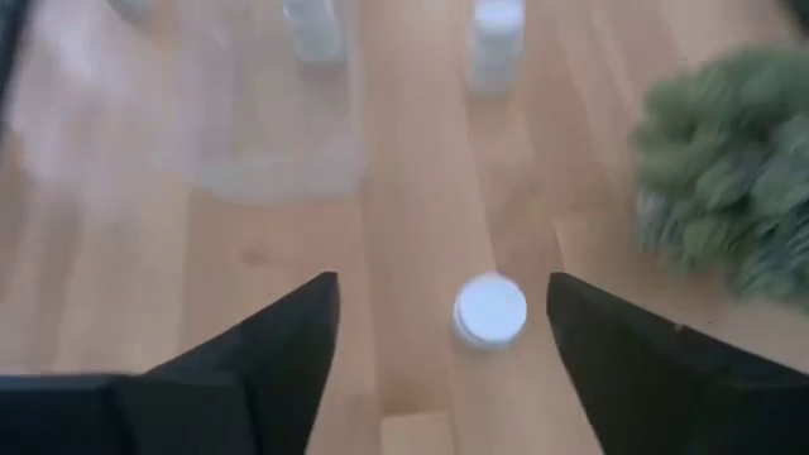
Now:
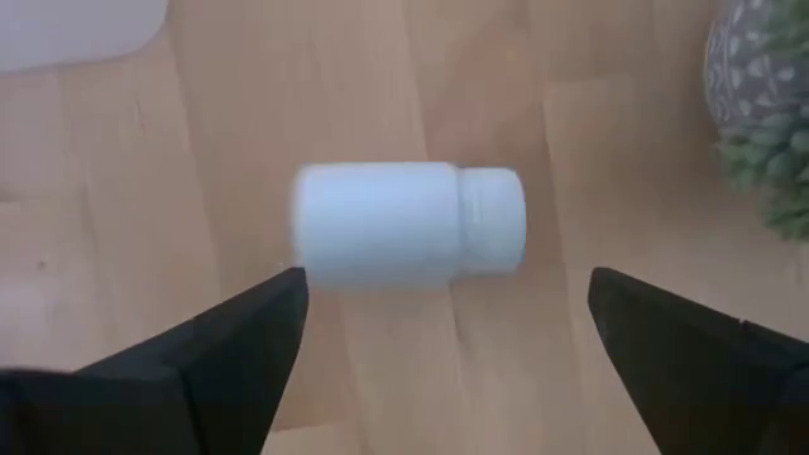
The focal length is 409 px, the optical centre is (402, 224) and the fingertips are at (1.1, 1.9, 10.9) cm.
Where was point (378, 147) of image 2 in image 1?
[466, 252]
